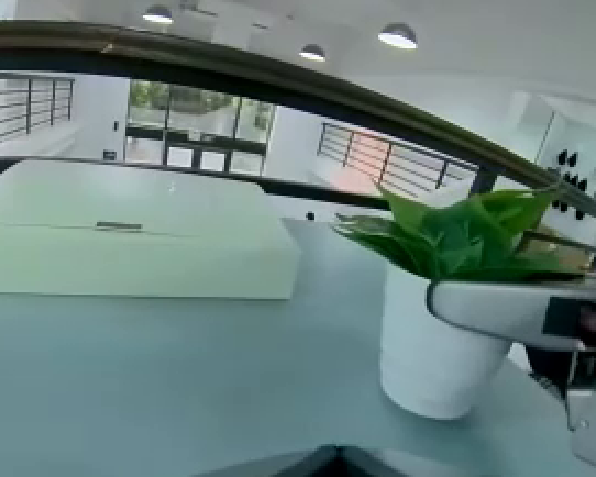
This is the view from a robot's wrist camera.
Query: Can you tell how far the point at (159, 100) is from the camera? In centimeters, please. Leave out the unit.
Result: 651
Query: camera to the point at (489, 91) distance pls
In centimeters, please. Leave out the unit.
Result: 412
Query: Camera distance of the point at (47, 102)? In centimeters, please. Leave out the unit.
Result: 493
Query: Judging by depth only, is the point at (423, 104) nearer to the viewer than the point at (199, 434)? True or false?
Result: False
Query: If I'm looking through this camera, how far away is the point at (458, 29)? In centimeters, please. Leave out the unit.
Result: 418
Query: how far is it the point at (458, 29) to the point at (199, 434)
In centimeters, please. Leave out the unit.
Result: 563
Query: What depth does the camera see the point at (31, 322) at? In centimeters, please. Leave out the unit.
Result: 21
